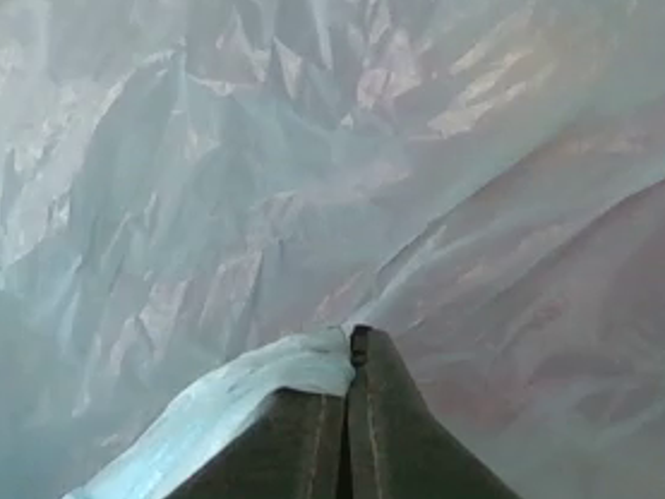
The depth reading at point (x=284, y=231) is 0.145 m.
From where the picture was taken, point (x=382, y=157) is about 0.146 m away.
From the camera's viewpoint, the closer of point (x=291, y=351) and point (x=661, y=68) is point (x=291, y=351).
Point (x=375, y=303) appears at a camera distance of 0.142 m.
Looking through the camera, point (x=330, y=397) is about 0.116 m away.
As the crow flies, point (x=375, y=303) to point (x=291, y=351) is 0.018 m.
